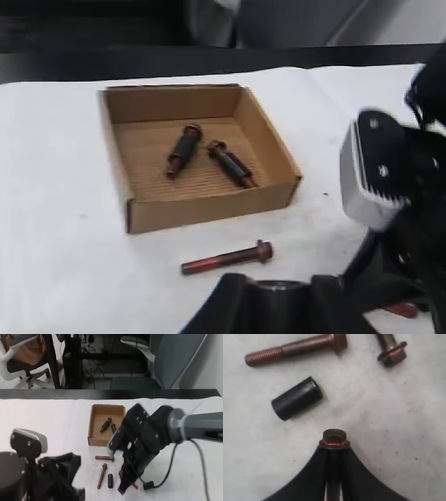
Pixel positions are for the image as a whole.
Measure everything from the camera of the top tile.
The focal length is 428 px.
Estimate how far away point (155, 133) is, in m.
0.448
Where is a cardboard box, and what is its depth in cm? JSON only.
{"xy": [211, 202], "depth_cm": 35.7}
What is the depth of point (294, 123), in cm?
52.3
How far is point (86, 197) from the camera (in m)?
0.368
